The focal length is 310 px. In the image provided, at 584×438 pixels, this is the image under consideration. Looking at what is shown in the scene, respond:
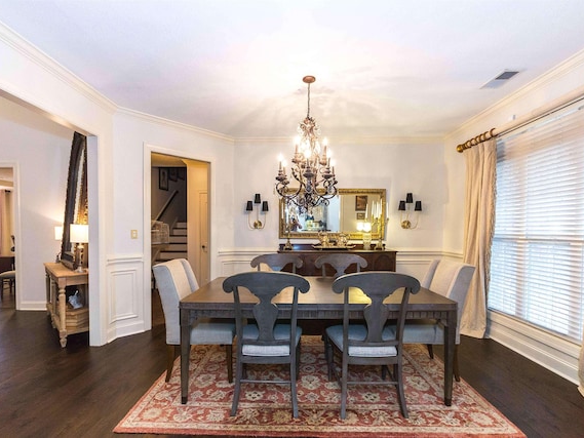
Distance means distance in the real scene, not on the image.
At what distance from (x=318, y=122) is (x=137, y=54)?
2.19 metres

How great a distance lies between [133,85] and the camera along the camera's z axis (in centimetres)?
284

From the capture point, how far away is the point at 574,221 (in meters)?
2.63

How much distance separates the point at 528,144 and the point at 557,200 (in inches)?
26.1

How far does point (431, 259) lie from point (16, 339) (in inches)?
208

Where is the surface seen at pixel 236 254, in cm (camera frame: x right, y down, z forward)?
(-83, 53, 453)

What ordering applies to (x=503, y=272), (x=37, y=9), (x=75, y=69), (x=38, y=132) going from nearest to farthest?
(x=37, y=9)
(x=75, y=69)
(x=503, y=272)
(x=38, y=132)

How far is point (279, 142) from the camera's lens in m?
4.55

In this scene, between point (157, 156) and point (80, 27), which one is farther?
point (157, 156)

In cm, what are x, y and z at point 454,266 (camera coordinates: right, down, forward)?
(135, 39, 261)

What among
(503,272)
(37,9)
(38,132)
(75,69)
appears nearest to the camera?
(37,9)

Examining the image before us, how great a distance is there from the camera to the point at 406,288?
6.45 feet

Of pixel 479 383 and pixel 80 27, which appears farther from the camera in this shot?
pixel 479 383

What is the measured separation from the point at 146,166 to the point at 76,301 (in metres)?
1.70

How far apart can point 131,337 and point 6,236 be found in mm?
6994

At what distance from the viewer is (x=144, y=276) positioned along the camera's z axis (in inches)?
143

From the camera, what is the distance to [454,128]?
4.22m

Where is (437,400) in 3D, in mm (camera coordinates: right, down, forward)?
(1056, 1323, 2275)

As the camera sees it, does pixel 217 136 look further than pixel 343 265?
Yes

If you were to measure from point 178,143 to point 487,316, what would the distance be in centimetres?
425

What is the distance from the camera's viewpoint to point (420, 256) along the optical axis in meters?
4.60

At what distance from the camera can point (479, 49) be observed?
232cm

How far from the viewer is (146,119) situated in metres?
3.61
